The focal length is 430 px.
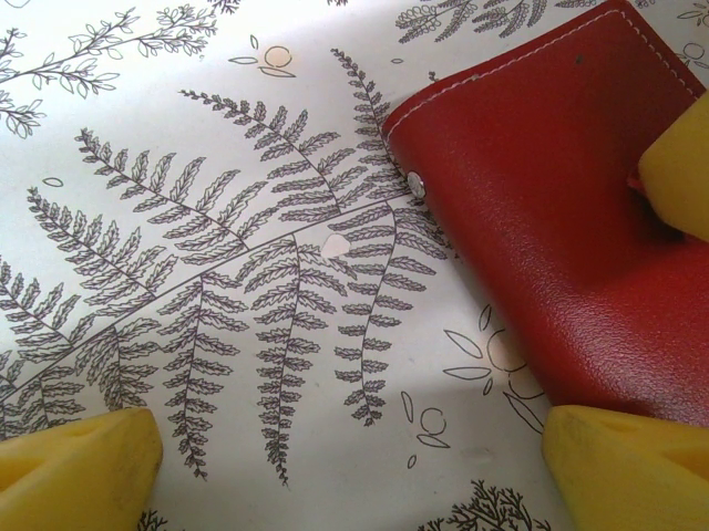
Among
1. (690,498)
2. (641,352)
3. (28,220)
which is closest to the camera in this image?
(690,498)

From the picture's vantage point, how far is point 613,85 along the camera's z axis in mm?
102

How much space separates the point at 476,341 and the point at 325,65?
8.5 centimetres

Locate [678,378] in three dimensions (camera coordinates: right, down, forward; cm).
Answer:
(6.4, 2.2, 8.5)

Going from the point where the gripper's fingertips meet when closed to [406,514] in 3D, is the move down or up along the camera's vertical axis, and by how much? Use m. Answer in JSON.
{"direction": "down", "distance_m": 0.020}

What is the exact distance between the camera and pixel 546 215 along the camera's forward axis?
92mm

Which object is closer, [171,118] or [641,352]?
[641,352]

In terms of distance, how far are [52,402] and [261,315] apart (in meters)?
0.051

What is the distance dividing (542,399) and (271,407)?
6.2cm

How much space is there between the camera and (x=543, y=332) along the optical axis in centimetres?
8.9

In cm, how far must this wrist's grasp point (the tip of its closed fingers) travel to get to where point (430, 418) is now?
1.5

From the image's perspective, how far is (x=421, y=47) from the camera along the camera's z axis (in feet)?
0.402

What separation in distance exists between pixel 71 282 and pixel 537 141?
11.5 centimetres

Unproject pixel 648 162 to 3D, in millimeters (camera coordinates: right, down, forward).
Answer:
(56, -20, 83)

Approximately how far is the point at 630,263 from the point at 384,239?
5.4 cm

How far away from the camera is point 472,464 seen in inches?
3.77

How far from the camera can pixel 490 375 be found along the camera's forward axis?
0.101 m

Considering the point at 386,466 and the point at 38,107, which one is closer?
the point at 386,466

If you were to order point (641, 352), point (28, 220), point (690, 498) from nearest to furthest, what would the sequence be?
point (690, 498) < point (641, 352) < point (28, 220)

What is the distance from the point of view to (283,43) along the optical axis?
0.122m

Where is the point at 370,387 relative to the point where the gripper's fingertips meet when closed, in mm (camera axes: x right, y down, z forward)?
(1, -6, 6)

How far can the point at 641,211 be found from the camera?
9.3cm

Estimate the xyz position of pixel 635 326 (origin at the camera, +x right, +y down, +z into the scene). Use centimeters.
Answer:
(5.7, 1.2, 8.7)

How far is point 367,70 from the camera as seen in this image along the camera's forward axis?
120 mm

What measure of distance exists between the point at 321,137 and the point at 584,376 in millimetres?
84

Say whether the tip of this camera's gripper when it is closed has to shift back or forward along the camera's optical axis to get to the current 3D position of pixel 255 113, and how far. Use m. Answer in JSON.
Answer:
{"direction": "forward", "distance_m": 0.023}

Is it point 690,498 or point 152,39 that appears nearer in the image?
point 690,498
